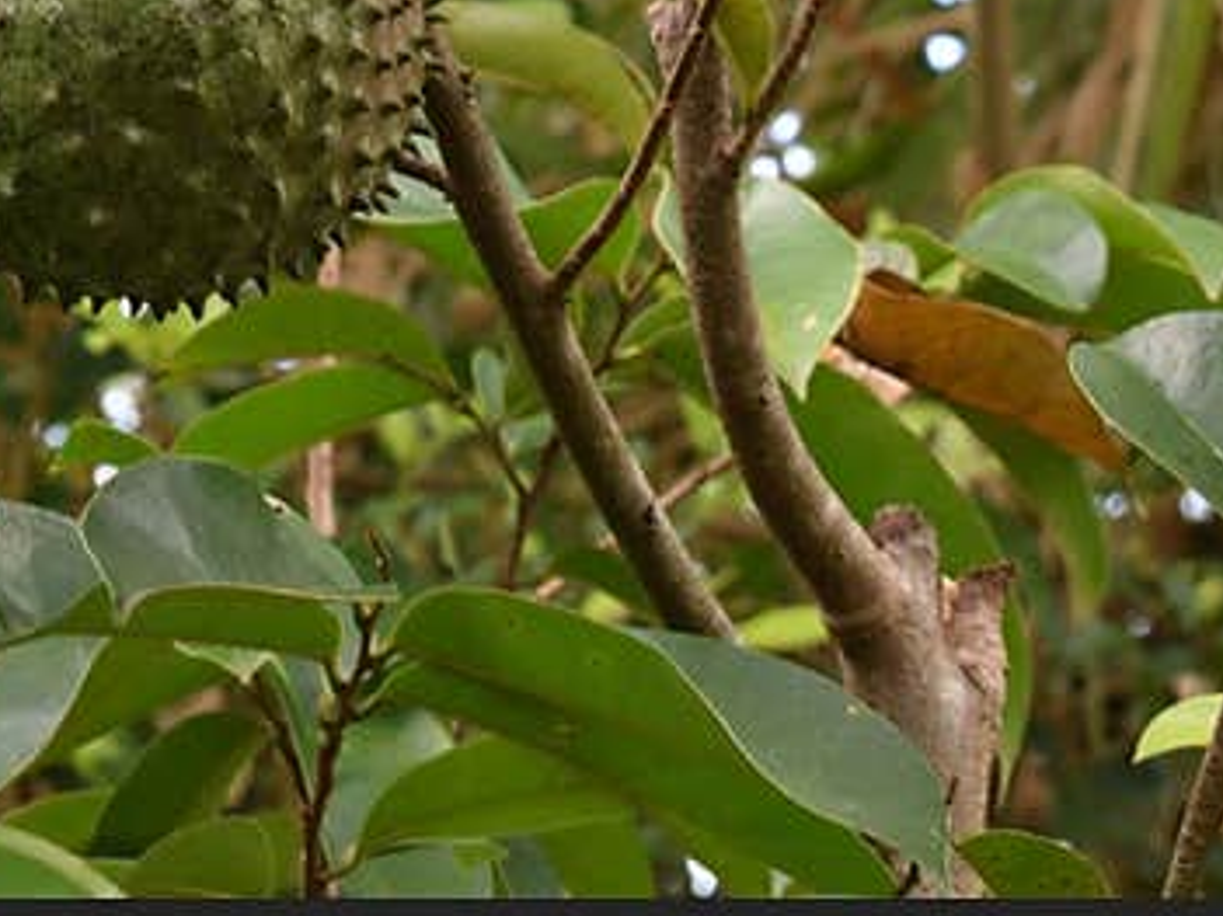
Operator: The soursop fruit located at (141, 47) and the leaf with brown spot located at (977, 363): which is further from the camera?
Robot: I think the leaf with brown spot.
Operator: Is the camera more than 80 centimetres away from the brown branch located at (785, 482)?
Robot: yes
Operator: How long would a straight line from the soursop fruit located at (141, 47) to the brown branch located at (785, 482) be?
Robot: Looks like 21 centimetres.
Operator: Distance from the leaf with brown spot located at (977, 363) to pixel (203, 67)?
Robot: That's roughly 32 centimetres.
